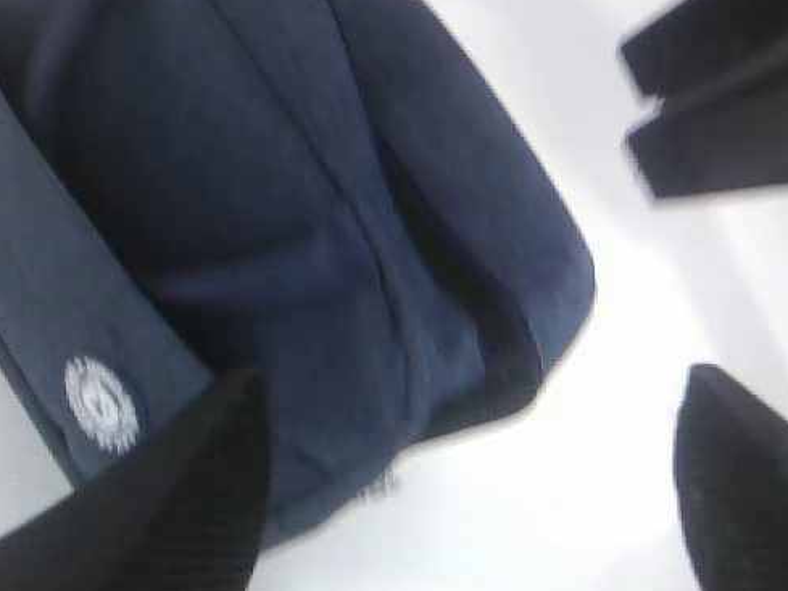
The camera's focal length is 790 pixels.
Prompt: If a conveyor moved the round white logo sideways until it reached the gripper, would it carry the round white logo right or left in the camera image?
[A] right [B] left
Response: [A]

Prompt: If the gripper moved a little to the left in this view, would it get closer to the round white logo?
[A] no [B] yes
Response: [B]

